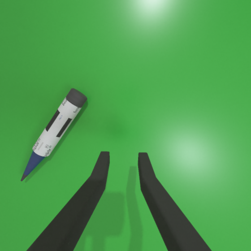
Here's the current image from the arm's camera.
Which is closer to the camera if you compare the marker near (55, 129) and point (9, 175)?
marker near (55, 129)
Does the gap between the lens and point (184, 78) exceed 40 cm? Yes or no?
No.
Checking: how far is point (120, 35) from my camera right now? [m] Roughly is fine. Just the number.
0.15
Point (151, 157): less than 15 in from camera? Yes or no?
Yes.
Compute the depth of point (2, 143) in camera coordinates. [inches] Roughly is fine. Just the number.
7
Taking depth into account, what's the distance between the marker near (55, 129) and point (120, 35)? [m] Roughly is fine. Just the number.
0.11
